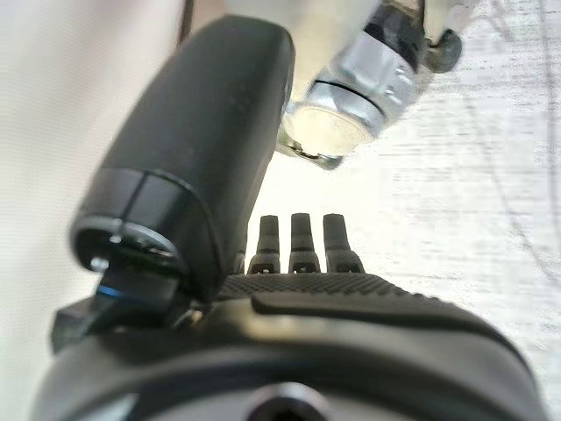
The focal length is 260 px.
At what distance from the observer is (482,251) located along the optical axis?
48.1cm

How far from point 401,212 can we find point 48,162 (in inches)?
22.04

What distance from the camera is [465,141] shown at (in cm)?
48.6

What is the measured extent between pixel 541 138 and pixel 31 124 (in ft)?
2.47

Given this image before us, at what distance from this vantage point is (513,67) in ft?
1.52

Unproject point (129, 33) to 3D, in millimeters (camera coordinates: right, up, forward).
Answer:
(-164, 221, 334)

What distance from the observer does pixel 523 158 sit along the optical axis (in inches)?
18.18

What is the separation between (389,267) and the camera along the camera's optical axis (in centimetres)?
52.4

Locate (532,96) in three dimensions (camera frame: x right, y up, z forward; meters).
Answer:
(0.480, 0.197, 0.455)

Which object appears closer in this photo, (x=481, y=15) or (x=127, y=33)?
(x=127, y=33)

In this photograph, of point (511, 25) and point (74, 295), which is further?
point (511, 25)

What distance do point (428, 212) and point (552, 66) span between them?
12.77 inches

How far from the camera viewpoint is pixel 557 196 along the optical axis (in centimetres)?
44.9

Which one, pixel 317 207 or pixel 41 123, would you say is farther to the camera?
pixel 317 207

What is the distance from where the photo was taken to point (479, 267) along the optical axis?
482 mm

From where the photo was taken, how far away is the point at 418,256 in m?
0.51

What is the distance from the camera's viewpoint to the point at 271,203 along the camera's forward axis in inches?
23.23

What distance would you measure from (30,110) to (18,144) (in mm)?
37

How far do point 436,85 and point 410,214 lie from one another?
0.25 metres

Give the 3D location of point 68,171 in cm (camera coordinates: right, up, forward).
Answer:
(-21.9, 4.3, 30.4)

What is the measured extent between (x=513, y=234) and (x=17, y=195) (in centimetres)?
73.2
